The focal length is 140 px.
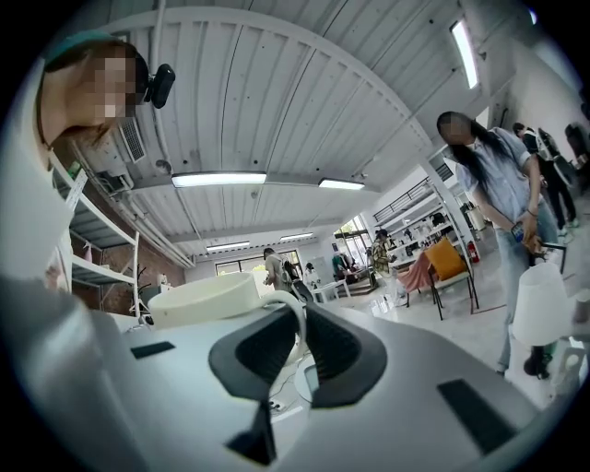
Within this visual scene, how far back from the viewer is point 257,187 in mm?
2537

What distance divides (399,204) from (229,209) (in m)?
9.13

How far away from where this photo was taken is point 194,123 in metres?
1.12

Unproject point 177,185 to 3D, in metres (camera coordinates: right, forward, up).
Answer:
(-1.546, 1.377, 0.620)

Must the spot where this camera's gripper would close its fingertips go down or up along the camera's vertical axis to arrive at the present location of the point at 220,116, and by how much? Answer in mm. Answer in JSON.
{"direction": "up", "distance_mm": 1414}

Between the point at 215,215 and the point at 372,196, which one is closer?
the point at 215,215

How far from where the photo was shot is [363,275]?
5.76 m

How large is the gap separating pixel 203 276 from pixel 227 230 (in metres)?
2.52

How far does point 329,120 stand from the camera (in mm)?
1634

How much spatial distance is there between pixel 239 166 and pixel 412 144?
145.61 inches

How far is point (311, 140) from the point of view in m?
1.90

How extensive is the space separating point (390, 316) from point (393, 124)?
11.238 feet

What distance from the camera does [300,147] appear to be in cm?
199.0

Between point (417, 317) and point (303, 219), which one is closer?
point (417, 317)

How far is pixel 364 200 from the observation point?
445.4 centimetres

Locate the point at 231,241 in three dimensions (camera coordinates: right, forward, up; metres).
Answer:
(-2.225, 4.314, -0.216)

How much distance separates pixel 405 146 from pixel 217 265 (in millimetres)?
6884

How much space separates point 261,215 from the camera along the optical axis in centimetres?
349.2

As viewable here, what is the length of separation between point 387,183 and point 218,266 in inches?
256.44

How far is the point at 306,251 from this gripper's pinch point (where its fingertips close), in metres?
5.66

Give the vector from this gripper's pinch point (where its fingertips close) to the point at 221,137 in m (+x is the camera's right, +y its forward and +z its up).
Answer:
(-0.988, 1.327, 1.295)

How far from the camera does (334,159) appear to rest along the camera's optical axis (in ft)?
7.87

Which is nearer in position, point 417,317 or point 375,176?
point 417,317

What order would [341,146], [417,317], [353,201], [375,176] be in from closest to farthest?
1. [417,317]
2. [341,146]
3. [375,176]
4. [353,201]

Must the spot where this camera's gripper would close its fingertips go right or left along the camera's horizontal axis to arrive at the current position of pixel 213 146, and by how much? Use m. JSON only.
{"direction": "left", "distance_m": 1.132}

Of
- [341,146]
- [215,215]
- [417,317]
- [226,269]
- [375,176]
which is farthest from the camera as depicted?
[226,269]

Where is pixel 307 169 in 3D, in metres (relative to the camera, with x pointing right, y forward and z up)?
(0.153, 2.465, 1.229)
